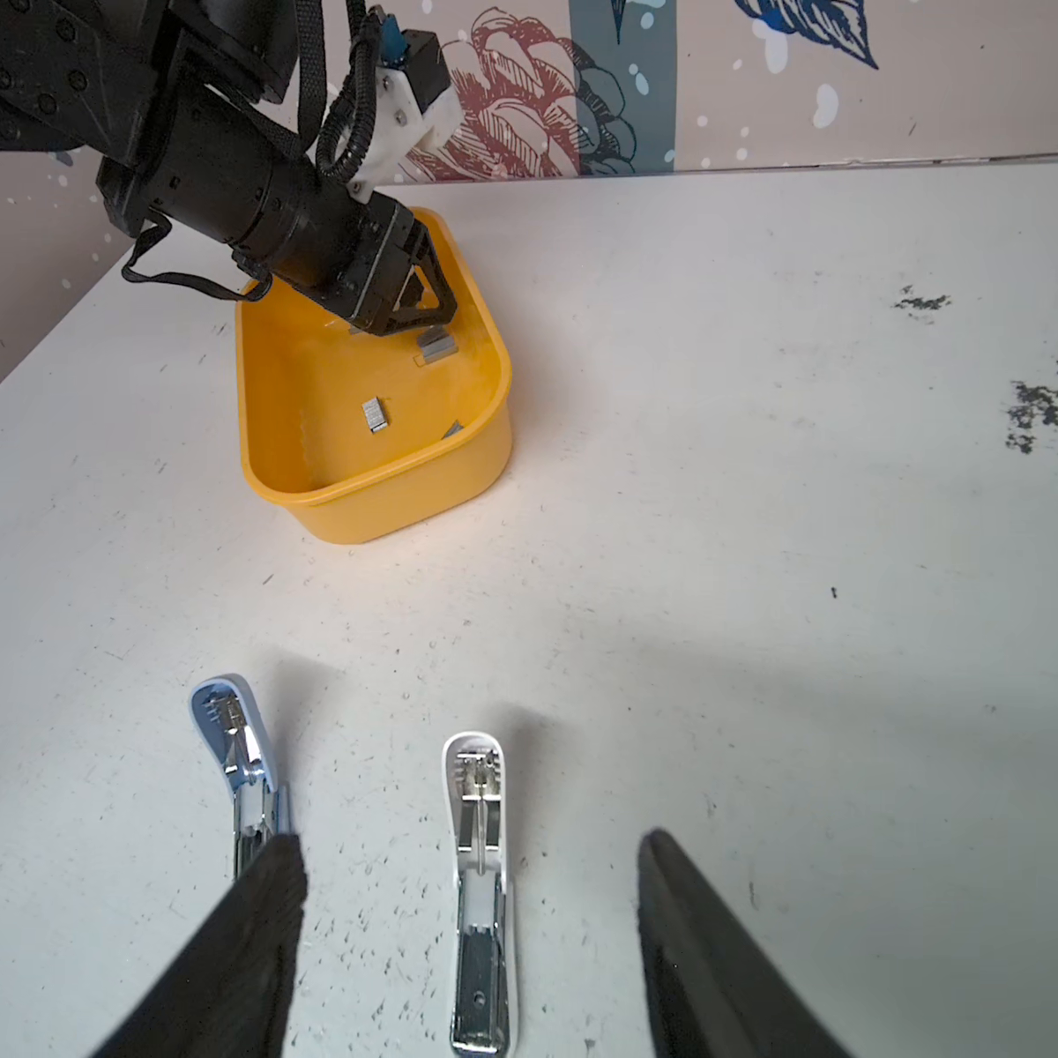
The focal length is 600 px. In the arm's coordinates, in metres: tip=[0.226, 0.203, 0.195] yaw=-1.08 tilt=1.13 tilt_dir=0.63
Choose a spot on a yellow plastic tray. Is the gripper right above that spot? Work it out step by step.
Yellow plastic tray: pixel (398, 475)
Where the gripper would land: (589, 941)
Error right in the picture ~ -0.070 m
Error up in the picture ~ 0.192 m
Picture right, in the arm's axes = (cos(yaw), sin(yaw)) = (cos(-1.08), sin(-1.08)) = (0.471, -0.882)
Picture up, in the arm's axes = (-sin(yaw), cos(yaw)) = (0.882, 0.471)
Move = error right * picture right + error up * picture up = -0.070 * (0.471, -0.882) + 0.192 * (0.882, 0.471) = (0.136, 0.152) m
Target = tip + move = (0.226, 0.203) + (0.136, 0.152) = (0.362, 0.355) m
Distance to move = sqrt(0.136**2 + 0.152**2) = 0.204 m
Lined up (within 0.02 m)? 0.204 >= 0.02, so no
